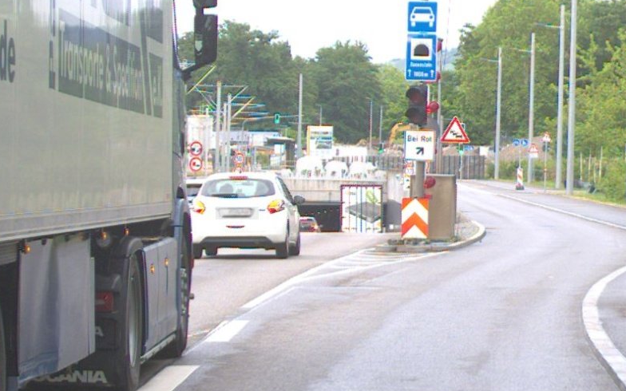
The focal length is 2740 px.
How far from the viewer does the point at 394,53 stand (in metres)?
52.2

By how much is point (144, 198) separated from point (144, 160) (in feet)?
0.75

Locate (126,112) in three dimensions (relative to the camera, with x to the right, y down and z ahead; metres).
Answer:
(-1.06, -0.47, 15.66)

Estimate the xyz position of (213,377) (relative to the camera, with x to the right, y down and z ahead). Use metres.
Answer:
(-0.71, 1.29, 19.65)

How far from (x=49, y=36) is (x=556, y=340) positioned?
11383 millimetres

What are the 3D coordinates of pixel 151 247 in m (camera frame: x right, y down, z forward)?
(-1.04, 0.33, 17.62)

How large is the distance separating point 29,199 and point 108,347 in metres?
4.70

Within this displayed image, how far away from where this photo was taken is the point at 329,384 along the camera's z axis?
1875cm

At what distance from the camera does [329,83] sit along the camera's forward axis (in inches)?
2060

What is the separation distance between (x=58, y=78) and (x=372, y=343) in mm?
10326

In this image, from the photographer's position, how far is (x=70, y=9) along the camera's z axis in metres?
13.3

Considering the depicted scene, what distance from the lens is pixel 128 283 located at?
661 inches

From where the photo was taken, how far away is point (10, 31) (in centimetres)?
1156

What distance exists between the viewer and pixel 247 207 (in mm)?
45147

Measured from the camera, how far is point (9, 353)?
12217 millimetres

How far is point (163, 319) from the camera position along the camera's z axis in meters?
18.1
